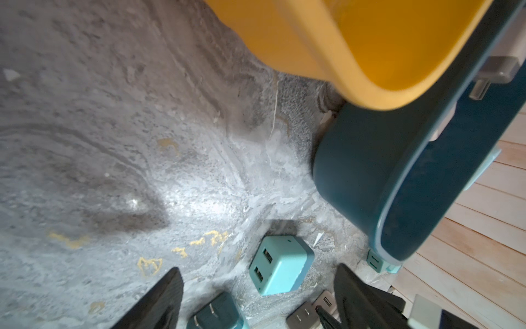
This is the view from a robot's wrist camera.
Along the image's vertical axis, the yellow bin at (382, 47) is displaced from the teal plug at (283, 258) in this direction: up.
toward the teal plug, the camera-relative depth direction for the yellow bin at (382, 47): farther
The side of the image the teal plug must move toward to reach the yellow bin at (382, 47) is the right.
